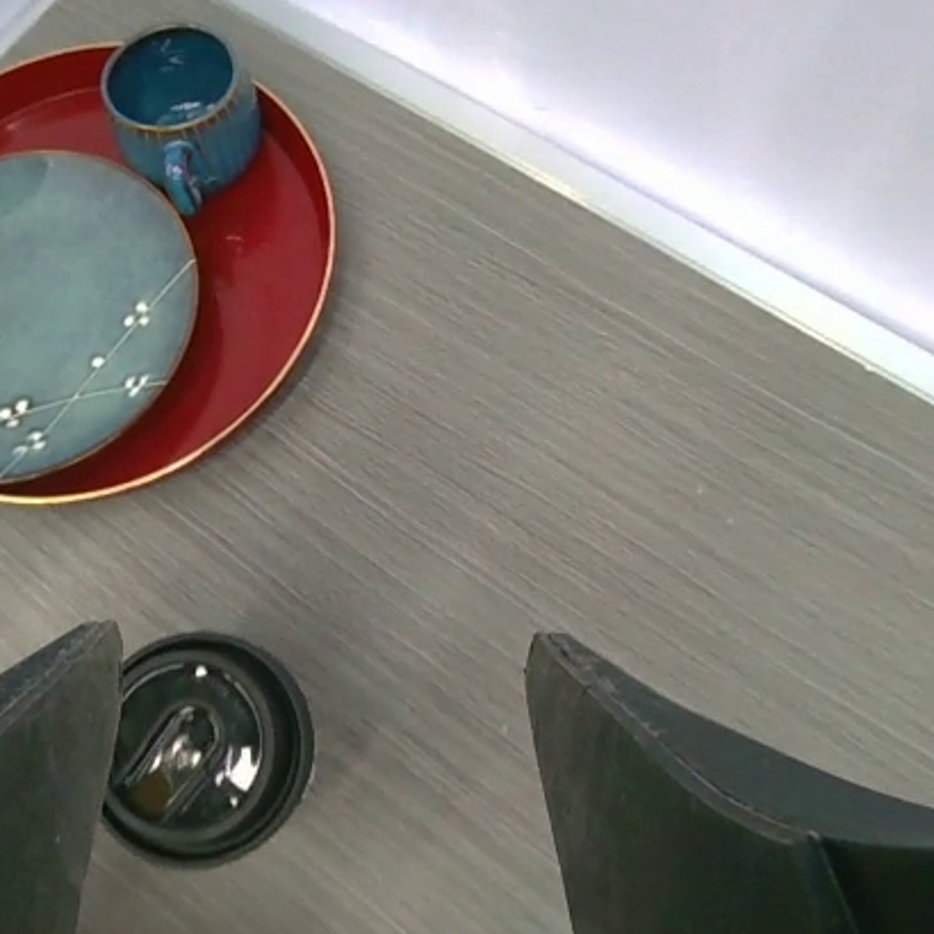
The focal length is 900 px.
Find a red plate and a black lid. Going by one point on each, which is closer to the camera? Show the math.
Red plate: at (265, 240), depth ≈ 52.3 cm
Black lid: at (212, 746), depth ≈ 32.8 cm
Depths: 32.8 < 52.3
Answer: black lid
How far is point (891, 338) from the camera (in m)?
0.476
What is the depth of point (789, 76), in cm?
40.8
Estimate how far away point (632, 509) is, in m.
0.455
